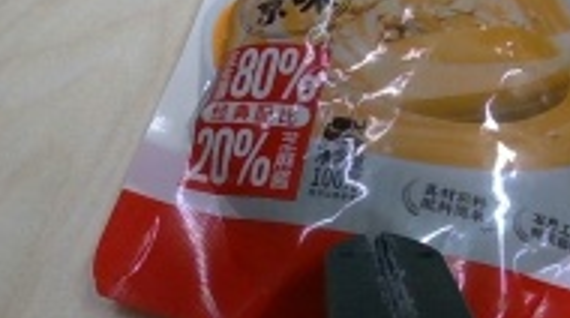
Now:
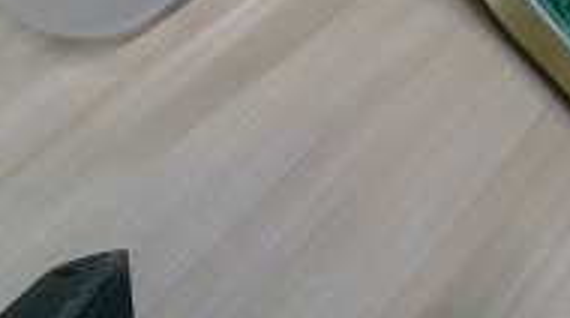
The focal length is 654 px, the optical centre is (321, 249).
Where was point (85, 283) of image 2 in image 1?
on the gripper
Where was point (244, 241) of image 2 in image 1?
out of view
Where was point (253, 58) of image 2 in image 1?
out of view
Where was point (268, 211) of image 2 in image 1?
out of view
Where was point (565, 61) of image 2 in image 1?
out of view
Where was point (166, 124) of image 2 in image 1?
out of view
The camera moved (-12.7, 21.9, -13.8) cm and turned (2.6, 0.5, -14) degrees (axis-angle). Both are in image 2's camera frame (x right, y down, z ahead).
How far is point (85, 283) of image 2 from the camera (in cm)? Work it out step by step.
Same point in image 1: it moves with the camera, so can't triangulate
Depth by eye ≈ 8.2 cm
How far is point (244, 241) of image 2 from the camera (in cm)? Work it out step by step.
Same point in image 1: out of view, so can't triangulate
Depth by eye ≈ 15.0 cm
